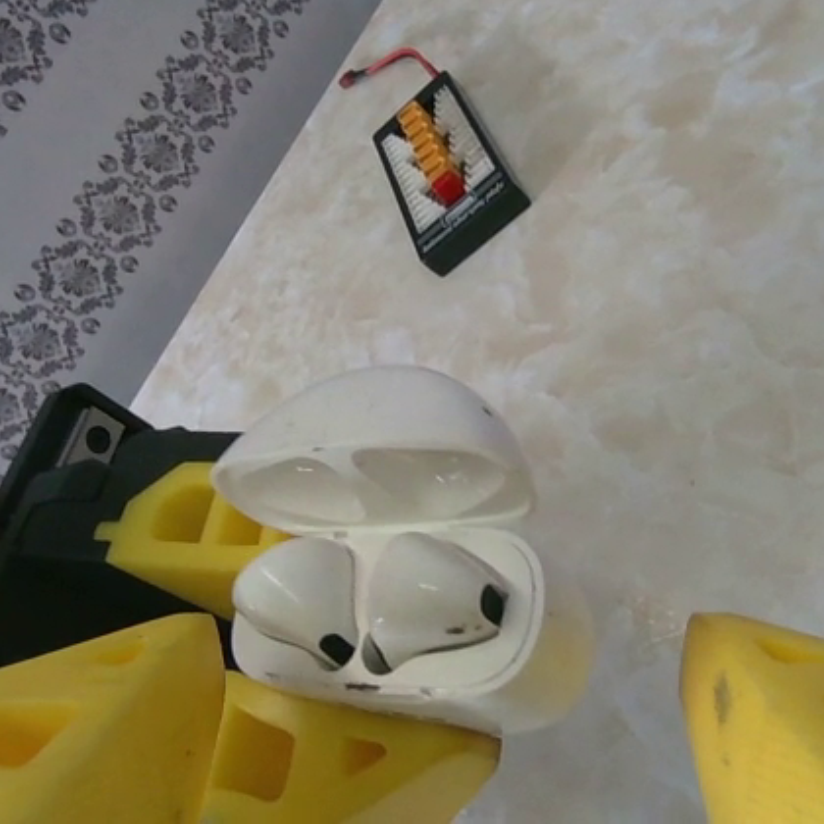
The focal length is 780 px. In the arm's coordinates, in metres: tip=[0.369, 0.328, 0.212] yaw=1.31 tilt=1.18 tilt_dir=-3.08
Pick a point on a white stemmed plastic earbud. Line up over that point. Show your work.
White stemmed plastic earbud: at (297, 589)
Spot straight below the gripper: (452, 653)
Offset right in the picture ≈ -0.017 m
Offset up in the picture ≈ 0.009 m
Picture right, in the arm's axes = (cos(yaw), sin(yaw)) = (cos(1.31), sin(1.31)) = (0.258, 0.966)
Picture up, in the arm's axes = (-sin(yaw), cos(yaw)) = (-0.966, 0.258)
Move = offset right * picture right + offset up * picture up = -0.017 * (0.258, 0.966) + 0.009 * (-0.966, 0.258) = (-0.013, -0.014) m
Target = tip + move = (0.369, 0.328) + (-0.013, -0.014) = (0.356, 0.314) m
Distance to move = sqrt((-0.013)^2 + (-0.014)^2) = 0.019 m
Lined up to begin with (within 0.02 m)? 0.019 < 0.02, so yes
